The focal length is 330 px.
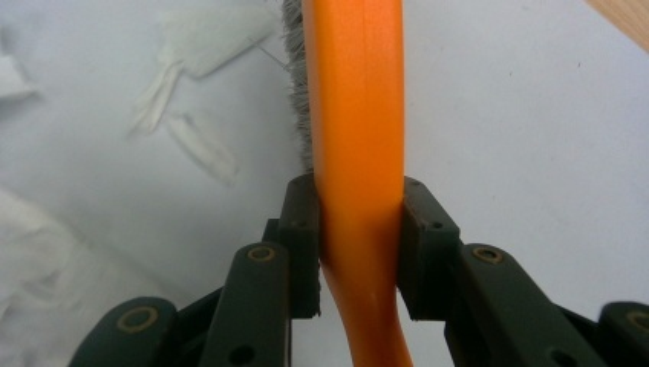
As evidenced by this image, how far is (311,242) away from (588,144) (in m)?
0.205

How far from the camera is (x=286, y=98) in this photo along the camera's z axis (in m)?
0.167

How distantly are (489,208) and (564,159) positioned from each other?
0.190 ft

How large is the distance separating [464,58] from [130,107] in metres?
0.176

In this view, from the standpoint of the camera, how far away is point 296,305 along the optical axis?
0.078 m

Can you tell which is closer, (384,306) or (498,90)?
(384,306)

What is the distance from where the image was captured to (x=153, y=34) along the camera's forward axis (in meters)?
0.158

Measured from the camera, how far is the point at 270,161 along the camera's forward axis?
0.537 feet

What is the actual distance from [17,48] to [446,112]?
0.207 metres

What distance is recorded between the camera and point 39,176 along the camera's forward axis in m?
0.145

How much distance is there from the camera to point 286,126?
16.6cm

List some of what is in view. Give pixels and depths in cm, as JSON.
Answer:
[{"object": "handle", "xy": [360, 199], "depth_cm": 8.4}]

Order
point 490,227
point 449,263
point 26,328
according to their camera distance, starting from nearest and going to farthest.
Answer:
1. point 449,263
2. point 26,328
3. point 490,227

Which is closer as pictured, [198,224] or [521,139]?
[198,224]

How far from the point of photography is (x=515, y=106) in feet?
0.626

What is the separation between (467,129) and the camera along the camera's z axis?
18.4cm

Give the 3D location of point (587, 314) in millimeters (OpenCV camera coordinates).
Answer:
(150, 75, 188)

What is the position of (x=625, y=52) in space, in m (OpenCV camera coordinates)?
(0.188, -0.081, 0.206)
